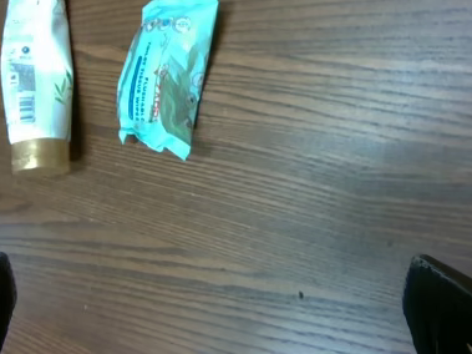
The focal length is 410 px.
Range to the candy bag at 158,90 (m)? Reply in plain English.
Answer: Approximately 0.291 meters.
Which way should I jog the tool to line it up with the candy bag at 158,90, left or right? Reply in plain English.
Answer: Confirmed: left.
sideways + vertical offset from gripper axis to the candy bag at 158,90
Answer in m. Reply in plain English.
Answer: Shift 0.036 meters to the left and 0.025 meters down.
